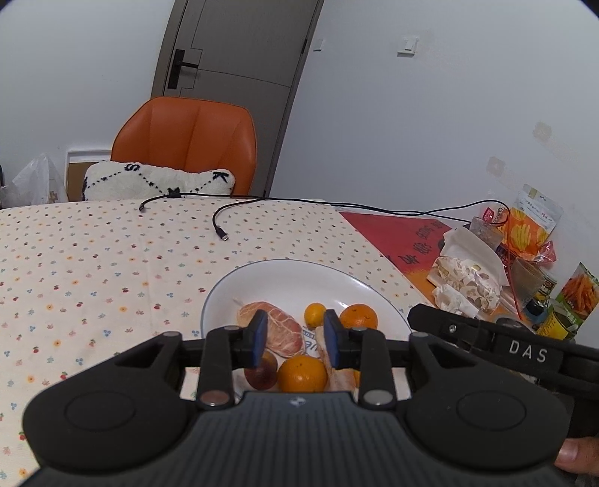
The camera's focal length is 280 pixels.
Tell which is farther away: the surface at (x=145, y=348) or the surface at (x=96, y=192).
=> surface at (x=96, y=192)
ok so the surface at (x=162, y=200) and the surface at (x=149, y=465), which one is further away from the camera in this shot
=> surface at (x=162, y=200)
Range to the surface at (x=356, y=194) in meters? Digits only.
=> 1.237
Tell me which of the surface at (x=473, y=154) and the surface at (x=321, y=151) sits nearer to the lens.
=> surface at (x=473, y=154)
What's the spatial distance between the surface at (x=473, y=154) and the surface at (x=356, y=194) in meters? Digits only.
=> 0.586
